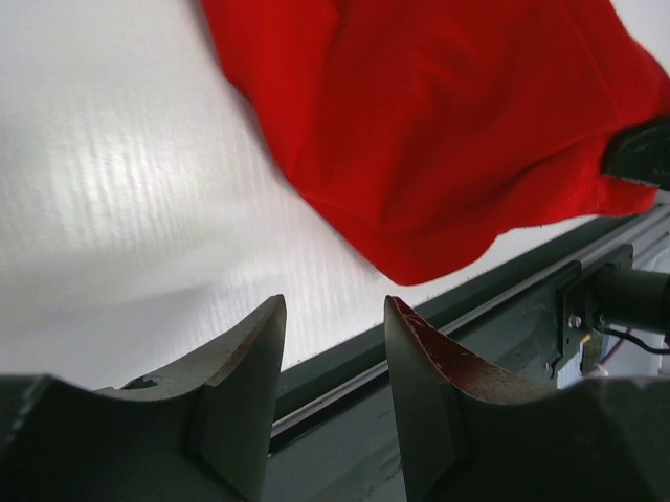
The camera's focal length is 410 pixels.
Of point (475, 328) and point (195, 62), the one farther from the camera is point (475, 328).
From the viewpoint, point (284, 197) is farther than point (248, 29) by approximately 0.038 m.
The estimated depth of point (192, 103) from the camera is 0.153 m.
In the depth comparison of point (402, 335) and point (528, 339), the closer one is point (402, 335).
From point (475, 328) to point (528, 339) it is 0.086 m.
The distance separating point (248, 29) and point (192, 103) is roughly 0.034 m.
